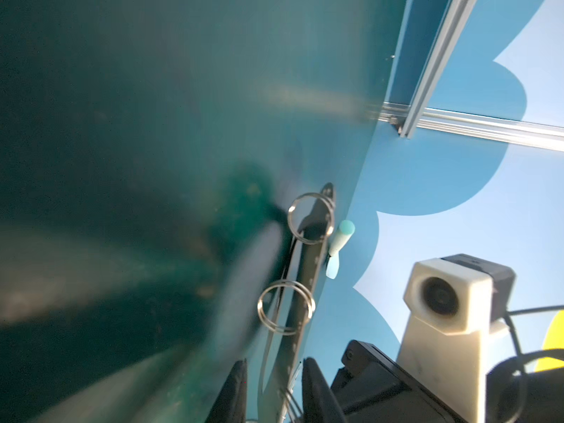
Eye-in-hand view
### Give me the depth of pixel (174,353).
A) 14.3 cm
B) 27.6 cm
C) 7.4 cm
C)

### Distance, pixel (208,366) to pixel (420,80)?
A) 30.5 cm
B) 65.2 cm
B)

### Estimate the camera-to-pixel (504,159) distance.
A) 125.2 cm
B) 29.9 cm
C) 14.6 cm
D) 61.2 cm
D)

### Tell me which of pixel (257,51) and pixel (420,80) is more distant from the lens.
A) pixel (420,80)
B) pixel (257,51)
A)

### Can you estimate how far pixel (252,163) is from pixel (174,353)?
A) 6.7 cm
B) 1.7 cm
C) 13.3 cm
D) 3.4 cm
A)

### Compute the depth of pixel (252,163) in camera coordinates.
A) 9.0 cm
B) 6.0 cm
A)

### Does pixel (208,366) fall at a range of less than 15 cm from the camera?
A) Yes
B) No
A)

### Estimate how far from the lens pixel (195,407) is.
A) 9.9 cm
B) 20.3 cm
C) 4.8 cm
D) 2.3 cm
A)

